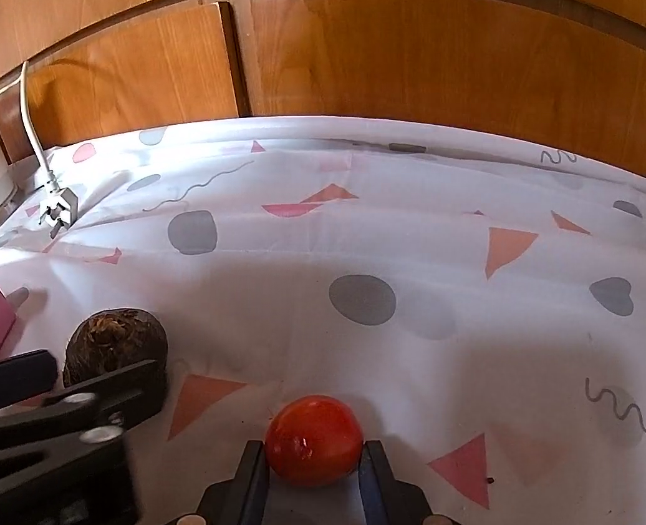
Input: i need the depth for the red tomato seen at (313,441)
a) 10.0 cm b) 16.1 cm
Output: a
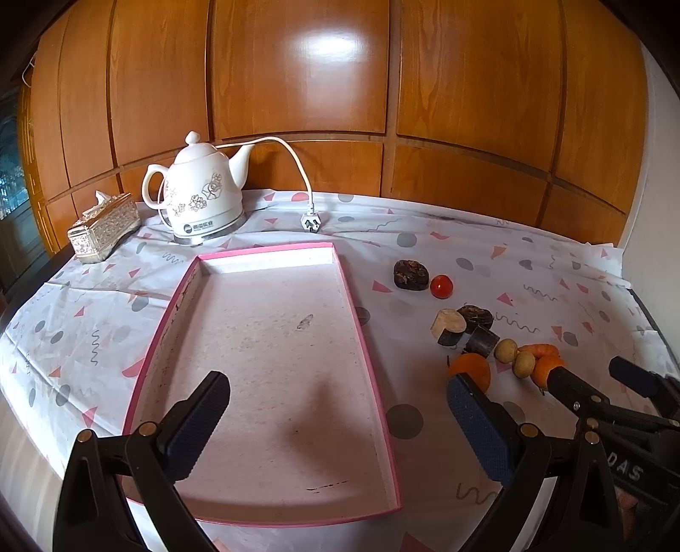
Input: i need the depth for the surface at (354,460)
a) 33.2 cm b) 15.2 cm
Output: b
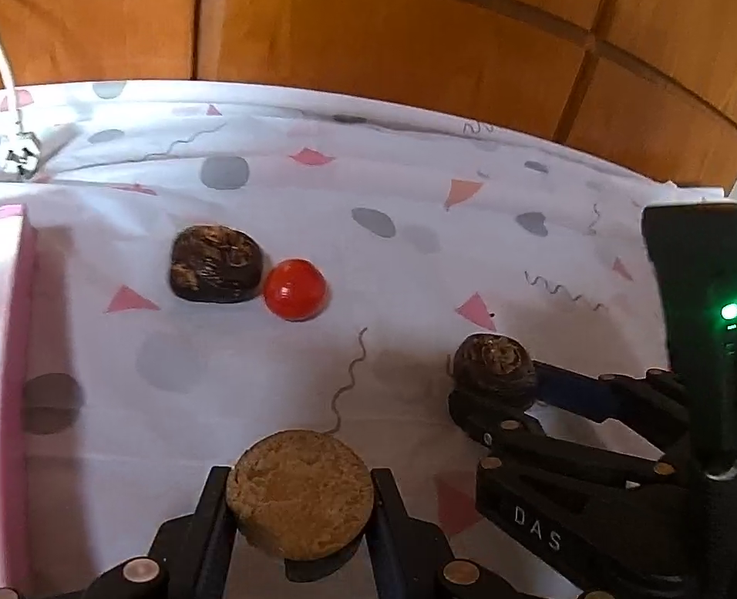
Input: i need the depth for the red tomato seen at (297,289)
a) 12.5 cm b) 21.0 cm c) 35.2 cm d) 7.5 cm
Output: b
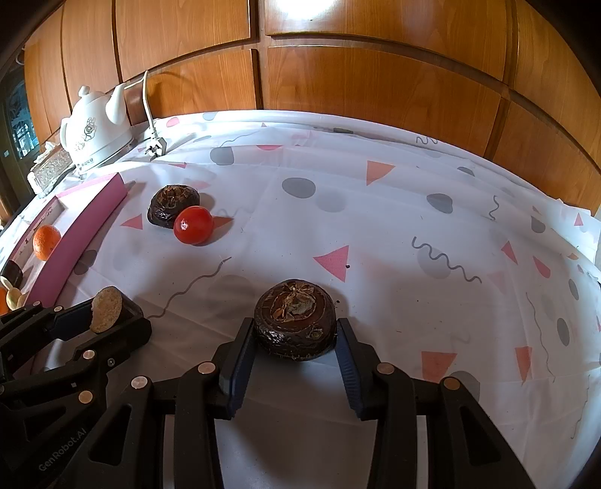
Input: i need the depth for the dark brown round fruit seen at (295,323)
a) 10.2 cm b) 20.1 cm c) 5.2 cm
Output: a
